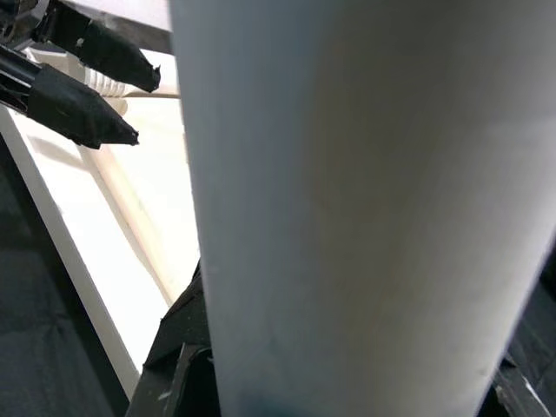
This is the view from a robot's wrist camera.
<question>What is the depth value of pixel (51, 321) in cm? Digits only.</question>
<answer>19.7</answer>
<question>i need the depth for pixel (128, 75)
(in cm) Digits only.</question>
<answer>23.6</answer>
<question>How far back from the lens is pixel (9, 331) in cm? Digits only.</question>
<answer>18.5</answer>
